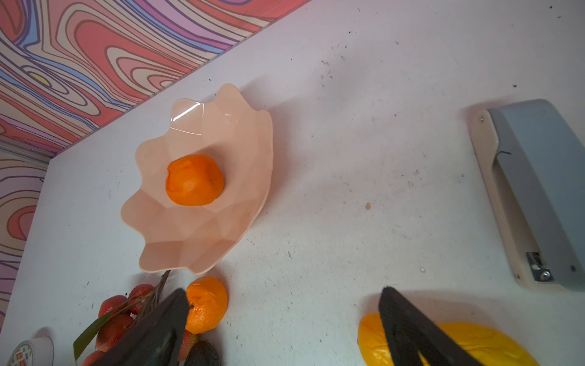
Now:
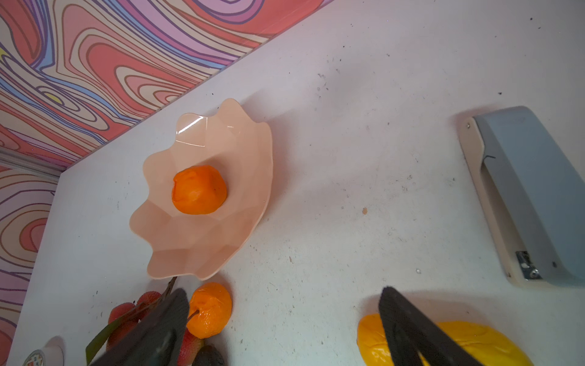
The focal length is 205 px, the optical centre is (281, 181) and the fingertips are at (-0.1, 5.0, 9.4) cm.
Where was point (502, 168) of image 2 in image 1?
[518, 165]
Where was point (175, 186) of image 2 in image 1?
[170, 175]
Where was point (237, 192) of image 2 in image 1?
[235, 184]
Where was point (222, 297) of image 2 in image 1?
[218, 292]
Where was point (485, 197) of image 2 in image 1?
[496, 195]
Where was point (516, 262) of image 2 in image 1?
[526, 263]
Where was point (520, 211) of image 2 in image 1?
[536, 211]
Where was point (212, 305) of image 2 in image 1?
[207, 300]
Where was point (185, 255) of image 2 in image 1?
[179, 247]
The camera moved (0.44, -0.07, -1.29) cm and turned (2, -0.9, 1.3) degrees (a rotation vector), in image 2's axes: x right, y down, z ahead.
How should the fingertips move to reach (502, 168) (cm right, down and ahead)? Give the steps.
Match in image 1: (518, 165)
Lens distortion: small
Corrected for the turn = (518, 165) rotated by (-2, 0.9, -1.3) degrees = (525, 166)
Parallax in x = 525 - 502 = 23 px
Pixels from centre = 525 - 281 = 244 px
Depth = (focal length * move right - pixels from centre * move ahead) / parallax = (205 * 0.44 - 244 * (-1.29)) / 23 = (90.2 - (-314.76)) / 23 = 404.96 / 23 = 17.6 cm
Right of the camera = (x - centre x) * depth / focal length = (502 - 281) * 17.6 / 205 = 19.0 cm
Down from the camera = (y - centre y) * depth / focal length = (168 - 181) * 17.6 / 205 = -1.1 cm
From the fingertips = (right, down, depth) - fingertips = (19.0, -1.1, 17.6) - (-0.1, 5.0, 9.4) = (19.1, -6.1, 8.2) cm
Would closing now pinch that exact spot? no
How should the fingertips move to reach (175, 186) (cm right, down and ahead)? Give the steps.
Match in image 1: (170, 175)
Lens distortion: small
Corrected for the turn = (170, 175) rotated by (-2, 0.9, -1.3) degrees = (174, 185)
Parallax in x = 174 - 175 = -1 px, too small to triangulate
Depth ~ 29.8 cm
Right of the camera ~ -15.3 cm
Down from the camera ~ 0.6 cm
From the fingertips = (right, down, depth) - fingertips = (-15.3, 0.6, 29.8) - (-0.1, 5.0, 9.4) = (-15.2, -4.4, 20.4) cm
Would closing now pinch that exact spot? no
